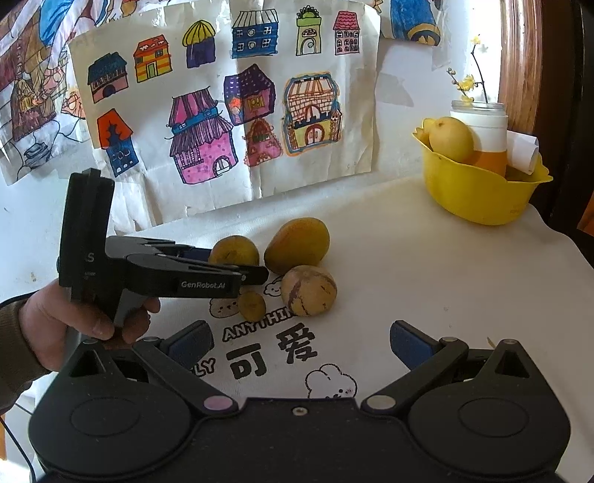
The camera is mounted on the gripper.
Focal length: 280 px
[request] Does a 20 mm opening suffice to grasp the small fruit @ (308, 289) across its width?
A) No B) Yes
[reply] A
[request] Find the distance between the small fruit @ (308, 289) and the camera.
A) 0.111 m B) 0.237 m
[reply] B
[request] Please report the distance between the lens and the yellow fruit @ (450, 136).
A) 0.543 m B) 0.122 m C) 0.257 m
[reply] C
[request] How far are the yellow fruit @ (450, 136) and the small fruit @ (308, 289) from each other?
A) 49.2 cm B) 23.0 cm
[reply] B
